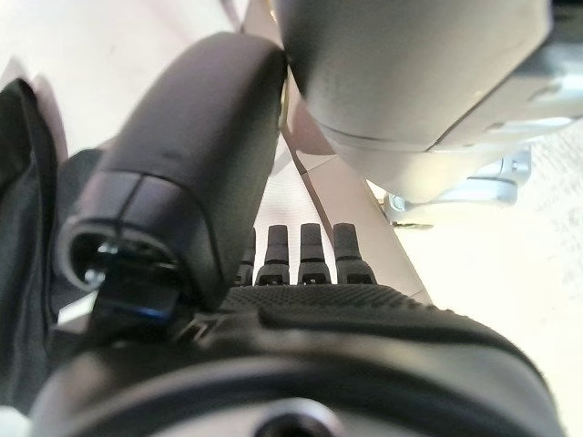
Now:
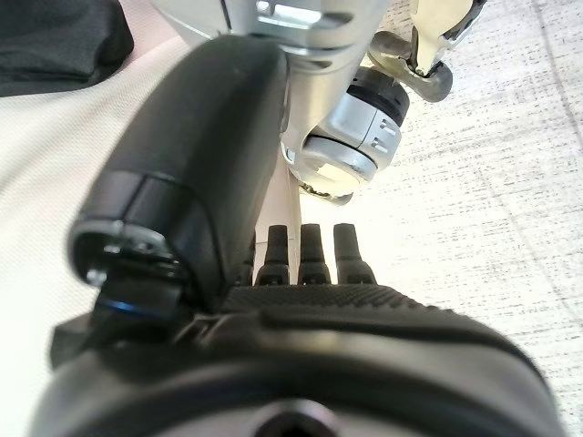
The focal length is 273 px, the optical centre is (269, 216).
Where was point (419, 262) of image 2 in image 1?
[528, 260]
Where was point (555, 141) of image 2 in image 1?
out of view
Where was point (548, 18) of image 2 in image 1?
out of view
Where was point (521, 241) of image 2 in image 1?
out of view
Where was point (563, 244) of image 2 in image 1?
out of view
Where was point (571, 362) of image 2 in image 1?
out of view
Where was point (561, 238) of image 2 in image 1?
out of view
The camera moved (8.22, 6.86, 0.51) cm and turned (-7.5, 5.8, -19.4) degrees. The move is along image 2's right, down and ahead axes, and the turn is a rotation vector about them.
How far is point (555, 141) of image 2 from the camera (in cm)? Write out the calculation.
Match in image 1: out of view, so can't triangulate
Depth ~ 53.8 cm
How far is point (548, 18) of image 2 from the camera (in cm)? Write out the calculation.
Match in image 1: out of view, so can't triangulate
Depth ~ 54.8 cm
